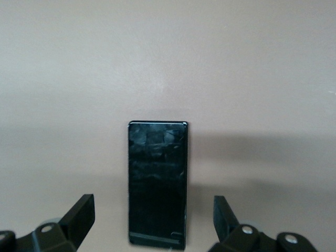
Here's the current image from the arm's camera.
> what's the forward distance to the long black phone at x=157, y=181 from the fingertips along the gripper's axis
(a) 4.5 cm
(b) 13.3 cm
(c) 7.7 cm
(c) 7.7 cm
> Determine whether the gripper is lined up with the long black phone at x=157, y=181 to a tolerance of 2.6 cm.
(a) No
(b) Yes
(b) Yes
